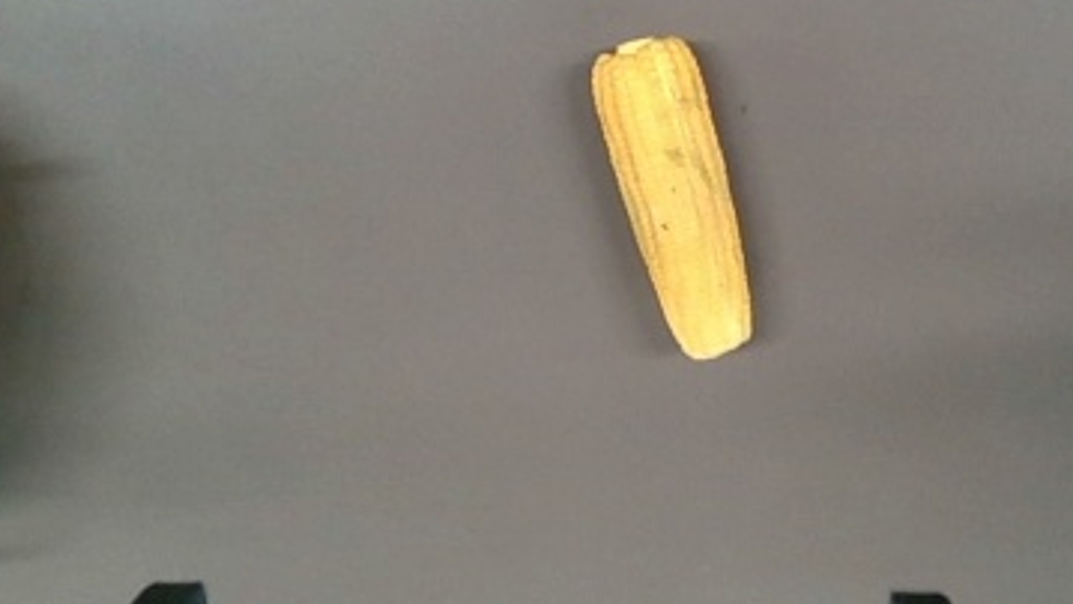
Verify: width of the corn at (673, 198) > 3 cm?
Yes
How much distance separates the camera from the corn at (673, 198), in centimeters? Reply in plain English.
Close to 53.5 cm.
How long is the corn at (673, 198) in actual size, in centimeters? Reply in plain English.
around 15.7 cm
